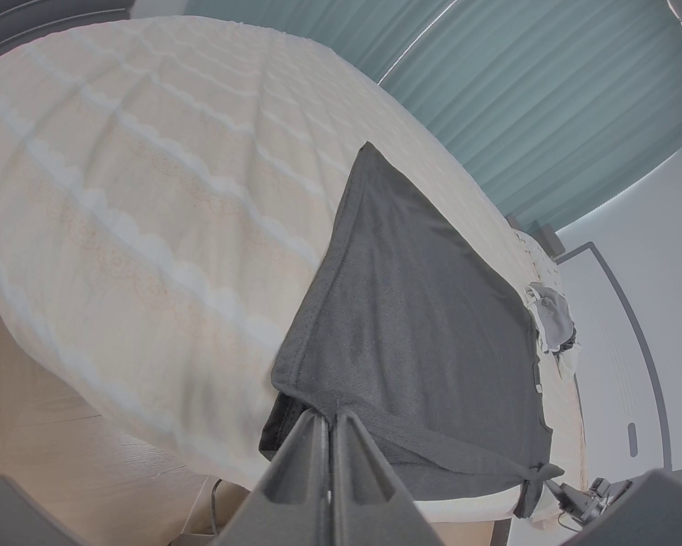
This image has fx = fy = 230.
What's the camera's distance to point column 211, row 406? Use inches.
3.9 in
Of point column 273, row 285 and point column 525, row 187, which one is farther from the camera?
Point column 525, row 187
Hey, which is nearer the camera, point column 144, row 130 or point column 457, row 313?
Point column 144, row 130
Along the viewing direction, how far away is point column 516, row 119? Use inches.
46.2 in
